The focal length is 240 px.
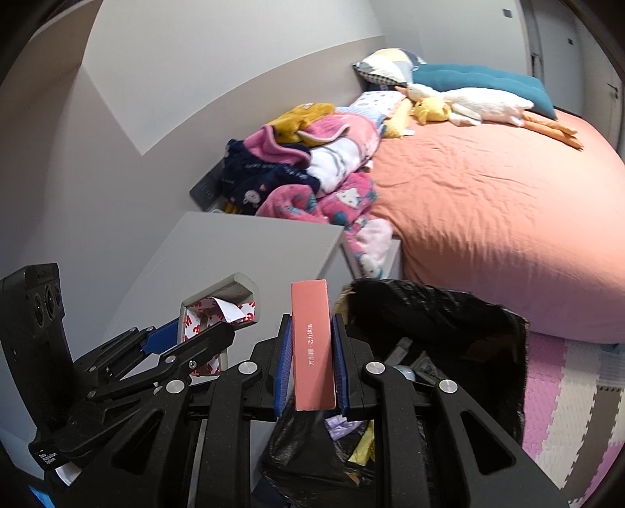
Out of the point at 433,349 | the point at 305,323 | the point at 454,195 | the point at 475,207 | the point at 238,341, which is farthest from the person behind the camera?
the point at 454,195

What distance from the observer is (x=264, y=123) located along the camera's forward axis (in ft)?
2.538

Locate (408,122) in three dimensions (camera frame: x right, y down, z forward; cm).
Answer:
(49.9, -73.8, 103.3)

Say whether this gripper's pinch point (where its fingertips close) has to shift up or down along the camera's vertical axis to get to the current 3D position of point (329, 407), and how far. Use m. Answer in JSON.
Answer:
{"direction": "down", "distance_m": 0.030}

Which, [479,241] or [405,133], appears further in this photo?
[405,133]

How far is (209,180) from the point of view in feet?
2.135

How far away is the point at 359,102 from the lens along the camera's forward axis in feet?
3.849

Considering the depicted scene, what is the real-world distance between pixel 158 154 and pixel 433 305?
72.4 cm

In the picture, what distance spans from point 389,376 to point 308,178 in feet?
1.814

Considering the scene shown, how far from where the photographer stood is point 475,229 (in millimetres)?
597

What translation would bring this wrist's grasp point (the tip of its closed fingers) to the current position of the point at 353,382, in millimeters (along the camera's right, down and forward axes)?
(13, 5, -55)

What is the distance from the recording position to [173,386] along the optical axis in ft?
0.209

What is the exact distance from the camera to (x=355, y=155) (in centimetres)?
75.3

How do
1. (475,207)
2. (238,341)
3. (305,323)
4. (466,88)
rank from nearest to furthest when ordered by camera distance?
(305,323) → (238,341) → (475,207) → (466,88)

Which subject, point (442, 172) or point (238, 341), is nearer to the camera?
point (238, 341)

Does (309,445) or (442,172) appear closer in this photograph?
(309,445)

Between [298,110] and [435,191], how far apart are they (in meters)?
0.582

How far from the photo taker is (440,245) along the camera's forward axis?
0.649 m

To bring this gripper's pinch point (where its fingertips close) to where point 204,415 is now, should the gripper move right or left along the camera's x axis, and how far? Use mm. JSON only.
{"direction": "left", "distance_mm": 37}

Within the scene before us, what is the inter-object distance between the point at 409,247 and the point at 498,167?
53.8cm

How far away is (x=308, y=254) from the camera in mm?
353

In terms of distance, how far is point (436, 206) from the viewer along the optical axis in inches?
26.93

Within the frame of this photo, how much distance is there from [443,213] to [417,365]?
1.549 feet

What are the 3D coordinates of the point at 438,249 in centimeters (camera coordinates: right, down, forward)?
(38.2, -4.1, 66.0)

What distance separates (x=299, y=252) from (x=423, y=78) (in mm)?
1611

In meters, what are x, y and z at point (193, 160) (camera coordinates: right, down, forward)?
(-0.350, -0.302, 0.595)

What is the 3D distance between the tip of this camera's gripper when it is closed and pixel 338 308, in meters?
0.279
